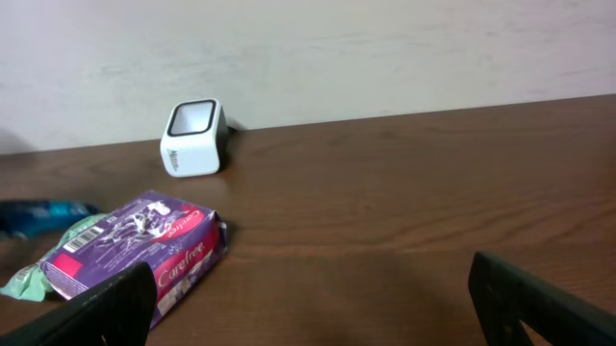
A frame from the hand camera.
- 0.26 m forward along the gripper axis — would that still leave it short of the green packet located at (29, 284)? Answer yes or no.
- no
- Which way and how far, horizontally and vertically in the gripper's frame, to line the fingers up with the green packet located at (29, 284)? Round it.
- left: 11 in, then down: 6 in
